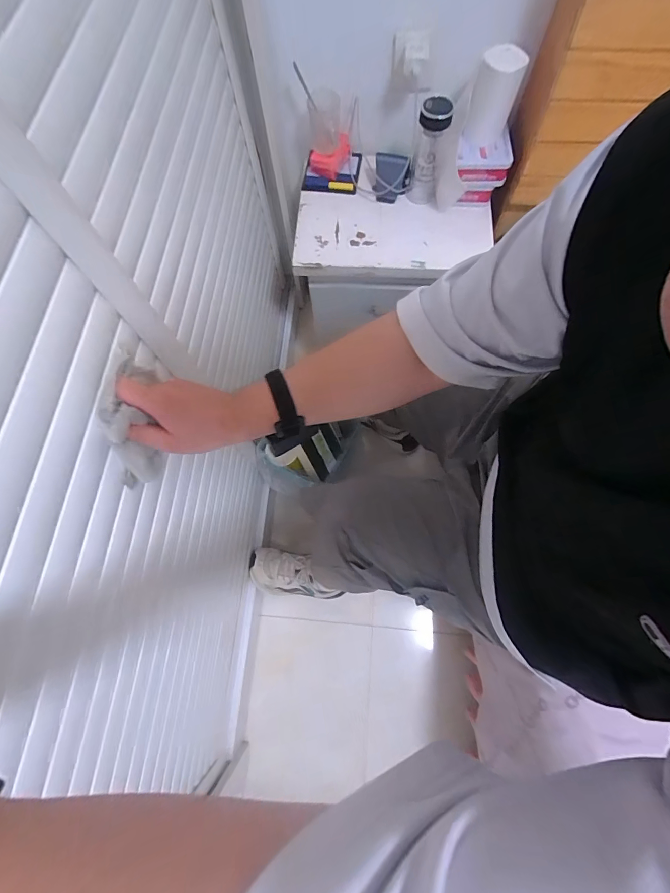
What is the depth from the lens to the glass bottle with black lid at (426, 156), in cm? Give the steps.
Edge pixels: (441, 95), (417, 203)
Actual span parallel to the image plane: about 24.0 cm
Span in the image = sqrt((441 - 417)^2 + (203 - 95)^2) = 111 px
Focal length: about 370 px
Distance = focal length * actual span / span in the image = 370 * 24.0 / 111 = 80.0 cm
